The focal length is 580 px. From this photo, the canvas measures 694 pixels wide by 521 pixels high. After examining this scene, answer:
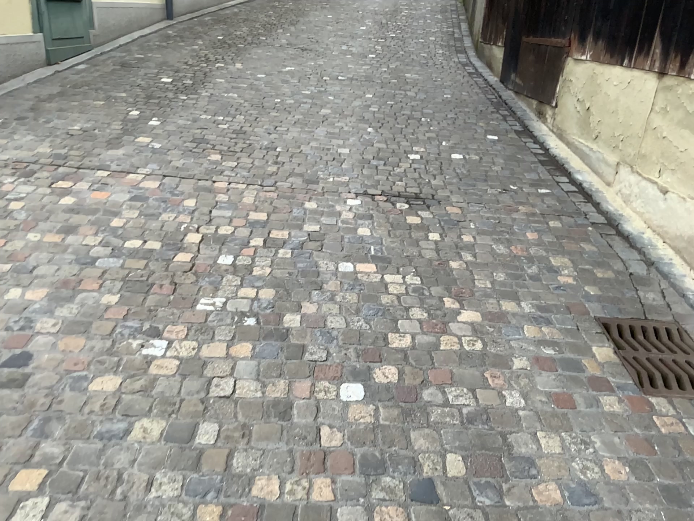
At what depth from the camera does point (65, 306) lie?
7.89ft

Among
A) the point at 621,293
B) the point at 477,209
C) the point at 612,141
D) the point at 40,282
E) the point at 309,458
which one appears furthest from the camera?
the point at 612,141

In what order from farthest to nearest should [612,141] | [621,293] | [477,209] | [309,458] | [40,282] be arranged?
[612,141] > [477,209] > [621,293] > [40,282] > [309,458]

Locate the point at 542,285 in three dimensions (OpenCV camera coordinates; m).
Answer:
(0.99, 0.12, 2.83)

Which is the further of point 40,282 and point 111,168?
point 111,168

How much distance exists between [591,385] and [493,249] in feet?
3.53

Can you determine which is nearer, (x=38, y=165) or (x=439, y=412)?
(x=439, y=412)

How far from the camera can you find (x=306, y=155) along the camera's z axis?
13.6 feet

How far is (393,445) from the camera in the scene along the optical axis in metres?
1.87

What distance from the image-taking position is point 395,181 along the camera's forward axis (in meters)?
3.87

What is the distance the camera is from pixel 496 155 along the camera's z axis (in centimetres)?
459

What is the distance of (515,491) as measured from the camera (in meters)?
1.74

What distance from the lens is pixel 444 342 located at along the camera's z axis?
2375mm

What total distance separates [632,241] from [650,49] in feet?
4.07

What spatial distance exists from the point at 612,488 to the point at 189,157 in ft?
10.5

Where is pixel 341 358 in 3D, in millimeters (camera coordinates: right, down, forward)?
(1, 379, 2242)

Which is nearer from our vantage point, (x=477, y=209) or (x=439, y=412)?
(x=439, y=412)

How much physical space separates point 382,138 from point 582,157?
1626 mm

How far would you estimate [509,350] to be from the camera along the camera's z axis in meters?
2.36

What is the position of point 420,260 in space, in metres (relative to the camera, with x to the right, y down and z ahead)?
(0.41, 0.00, 2.96)

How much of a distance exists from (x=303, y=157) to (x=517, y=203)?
1506 millimetres

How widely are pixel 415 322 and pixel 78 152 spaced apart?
2788mm

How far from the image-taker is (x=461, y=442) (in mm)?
1901
